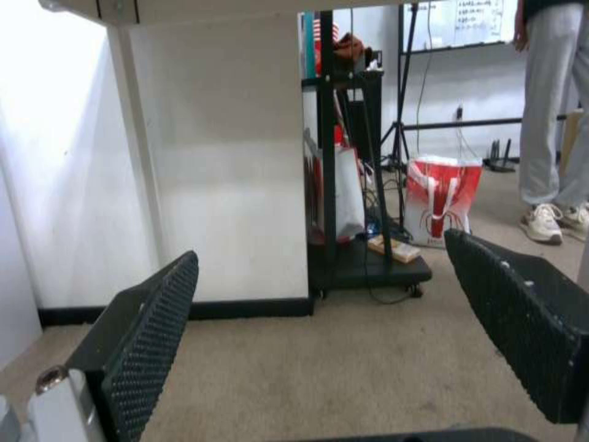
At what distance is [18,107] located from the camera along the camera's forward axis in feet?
2.789

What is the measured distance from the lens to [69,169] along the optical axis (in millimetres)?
887

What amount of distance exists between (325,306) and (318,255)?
0.570ft

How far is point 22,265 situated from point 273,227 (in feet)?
2.577

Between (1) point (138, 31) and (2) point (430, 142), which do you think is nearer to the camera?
(1) point (138, 31)

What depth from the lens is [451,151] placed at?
2.867m

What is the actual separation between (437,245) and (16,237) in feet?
5.078

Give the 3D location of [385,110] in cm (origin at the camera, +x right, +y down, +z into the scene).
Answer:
(81.9, -78.6, 270.3)

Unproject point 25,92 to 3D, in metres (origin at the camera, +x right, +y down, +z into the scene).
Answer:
(-0.766, -0.286, 0.840)

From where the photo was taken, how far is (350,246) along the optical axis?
1192mm

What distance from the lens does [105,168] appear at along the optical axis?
2.899ft

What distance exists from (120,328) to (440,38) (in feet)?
9.533

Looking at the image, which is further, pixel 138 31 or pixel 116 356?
pixel 138 31

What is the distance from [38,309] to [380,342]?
3.649ft

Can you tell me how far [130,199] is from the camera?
2.960 feet

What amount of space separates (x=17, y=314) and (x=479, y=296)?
122.0cm

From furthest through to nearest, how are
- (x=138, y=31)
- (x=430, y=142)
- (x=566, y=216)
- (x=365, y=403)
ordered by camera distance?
(x=430, y=142)
(x=566, y=216)
(x=138, y=31)
(x=365, y=403)

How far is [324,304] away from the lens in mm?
1022

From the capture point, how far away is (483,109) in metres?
2.787

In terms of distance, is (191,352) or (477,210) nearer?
(191,352)

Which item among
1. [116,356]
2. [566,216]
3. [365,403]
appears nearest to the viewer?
[116,356]

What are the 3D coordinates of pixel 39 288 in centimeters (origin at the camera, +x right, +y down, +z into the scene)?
(-84.5, 15.4, 98.0)

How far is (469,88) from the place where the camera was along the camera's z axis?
2.748m
